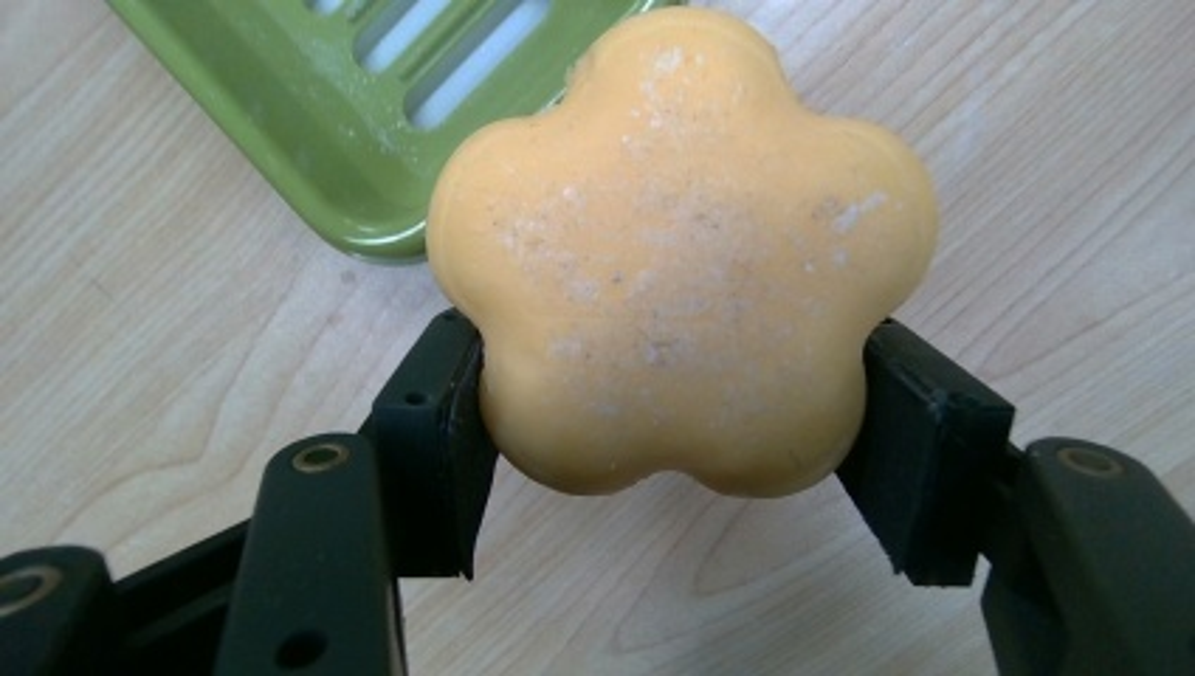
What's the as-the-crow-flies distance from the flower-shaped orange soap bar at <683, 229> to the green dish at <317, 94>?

I get 11.3 cm.

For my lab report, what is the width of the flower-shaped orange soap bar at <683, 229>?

Close to 5.9 cm.

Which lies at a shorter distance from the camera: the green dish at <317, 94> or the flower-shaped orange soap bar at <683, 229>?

The flower-shaped orange soap bar, I think.

